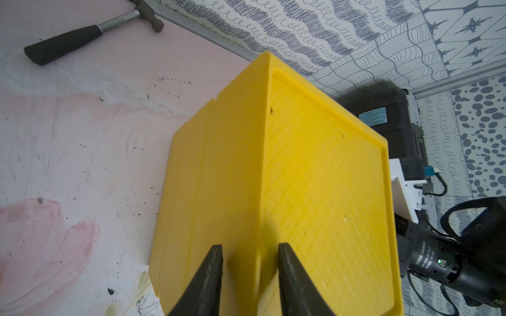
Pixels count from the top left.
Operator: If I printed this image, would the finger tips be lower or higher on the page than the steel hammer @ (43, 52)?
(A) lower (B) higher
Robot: A
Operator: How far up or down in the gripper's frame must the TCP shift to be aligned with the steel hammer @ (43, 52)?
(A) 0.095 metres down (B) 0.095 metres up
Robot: B
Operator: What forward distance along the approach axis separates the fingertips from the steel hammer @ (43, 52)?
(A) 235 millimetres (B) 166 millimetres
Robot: B
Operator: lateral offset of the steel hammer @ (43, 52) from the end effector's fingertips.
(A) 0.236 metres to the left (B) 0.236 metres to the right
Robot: A
